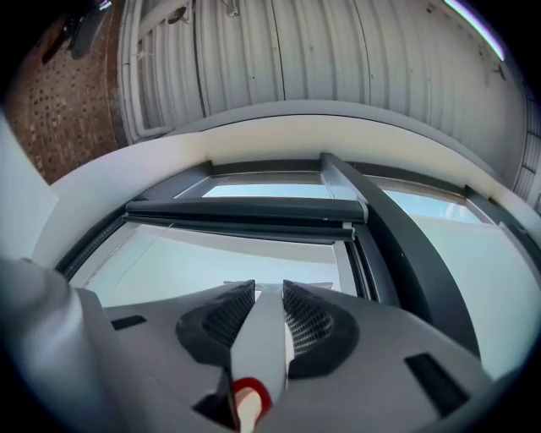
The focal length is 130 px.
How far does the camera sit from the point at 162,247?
1.062 feet

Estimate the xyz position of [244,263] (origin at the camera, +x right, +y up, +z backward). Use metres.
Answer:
(-0.057, -0.100, -0.272)

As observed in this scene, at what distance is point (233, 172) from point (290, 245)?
0.868 meters

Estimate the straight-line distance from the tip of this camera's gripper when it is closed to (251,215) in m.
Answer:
0.156

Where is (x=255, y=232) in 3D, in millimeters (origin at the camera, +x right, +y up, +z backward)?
(-27, -27, -237)

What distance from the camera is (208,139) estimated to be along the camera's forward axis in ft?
2.922

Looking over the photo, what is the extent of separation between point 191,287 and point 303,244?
0.874ft

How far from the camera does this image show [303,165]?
84.6cm

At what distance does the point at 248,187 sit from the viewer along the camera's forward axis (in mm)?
764

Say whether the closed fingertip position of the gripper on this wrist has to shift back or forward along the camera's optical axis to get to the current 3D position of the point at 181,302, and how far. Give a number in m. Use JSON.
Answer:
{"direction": "back", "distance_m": 0.050}

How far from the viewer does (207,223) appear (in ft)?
0.856

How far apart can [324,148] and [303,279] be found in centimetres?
87.1

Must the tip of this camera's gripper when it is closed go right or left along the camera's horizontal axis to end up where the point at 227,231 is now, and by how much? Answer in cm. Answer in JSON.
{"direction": "left", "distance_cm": 7.8}

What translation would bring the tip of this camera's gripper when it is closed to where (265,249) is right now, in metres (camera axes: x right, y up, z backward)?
(-0.004, -0.022, -0.191)

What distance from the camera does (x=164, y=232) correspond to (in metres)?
0.386

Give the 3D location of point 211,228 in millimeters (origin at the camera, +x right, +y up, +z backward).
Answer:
(-124, -22, -257)

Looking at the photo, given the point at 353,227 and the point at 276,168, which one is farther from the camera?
the point at 276,168

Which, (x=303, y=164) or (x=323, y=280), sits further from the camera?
(x=303, y=164)

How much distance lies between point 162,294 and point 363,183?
562mm

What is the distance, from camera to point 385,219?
17.0cm

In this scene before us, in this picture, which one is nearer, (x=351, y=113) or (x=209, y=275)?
(x=209, y=275)

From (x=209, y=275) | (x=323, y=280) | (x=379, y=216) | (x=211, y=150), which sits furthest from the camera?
(x=211, y=150)

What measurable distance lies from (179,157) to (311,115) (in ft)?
3.037

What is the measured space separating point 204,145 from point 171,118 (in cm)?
85.4

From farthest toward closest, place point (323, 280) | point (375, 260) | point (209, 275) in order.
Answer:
1. point (209, 275)
2. point (323, 280)
3. point (375, 260)

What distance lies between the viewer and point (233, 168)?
0.963m

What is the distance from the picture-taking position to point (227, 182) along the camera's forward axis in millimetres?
895
